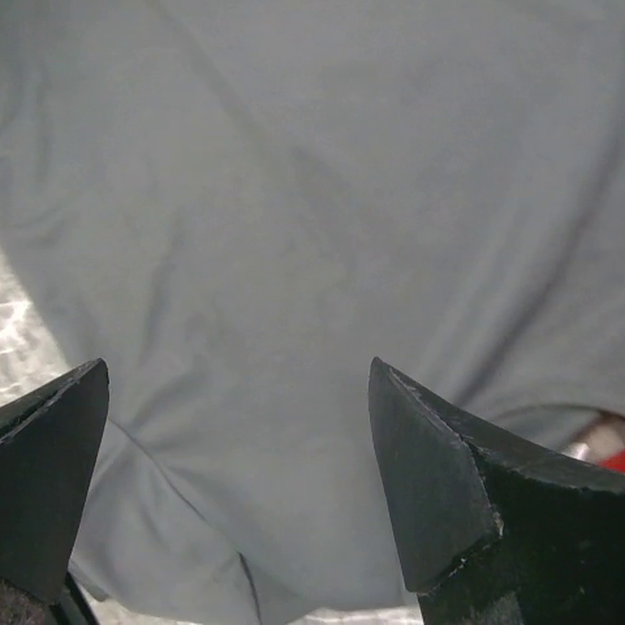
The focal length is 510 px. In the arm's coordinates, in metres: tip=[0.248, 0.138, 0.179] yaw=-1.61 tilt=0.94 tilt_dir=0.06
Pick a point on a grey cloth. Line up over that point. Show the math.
Grey cloth: at (248, 198)
Where the gripper would land: (286, 354)
Gap right in the picture: about -0.023 m
Gap up in the picture: about 0.099 m
Picture right, in the arm's axes = (cos(yaw), sin(yaw)) = (cos(-1.61), sin(-1.61)) = (-0.039, -0.999)
Picture up, in the arm's axes = (-sin(yaw), cos(yaw)) = (0.999, -0.039)
Move = gap right * picture right + gap up * picture up = -0.023 * (-0.039, -0.999) + 0.099 * (0.999, -0.039) = (0.100, 0.019) m
New position = tip + move = (0.248, 0.138) + (0.100, 0.019) = (0.348, 0.157) m
Distance to move = sqrt(0.100^2 + 0.019^2) = 0.102 m
Lined up to begin with (within 0.02 m)? 0.102 >= 0.02, so no
